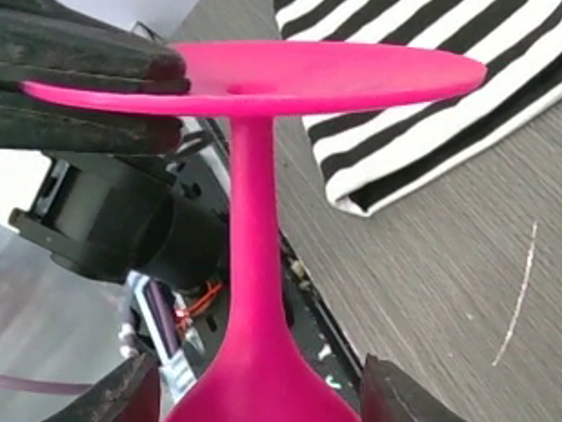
- Tell me the distance from the viewpoint to pixel (x=361, y=159).
- 0.445 metres
- Depth of pixel (x=515, y=402) from the viewer?
- 0.348 metres
- What is the Euclidean distance between pixel (x=375, y=266) and pixel (x=515, y=402)?
- 0.122 metres
- I'd like to know how much farther pixel (x=375, y=266) is than pixel (x=535, y=341) from where the camera is.
- 0.082 metres
- Which of the two, pixel (x=170, y=264) or pixel (x=35, y=290), is further from the camera?
- Pixel (x=35, y=290)
- Depth reading at pixel (x=402, y=311)?
- 0.411 metres
- Measure the straight-line distance from pixel (x=535, y=341) to pixel (x=35, y=290).
- 0.504 metres
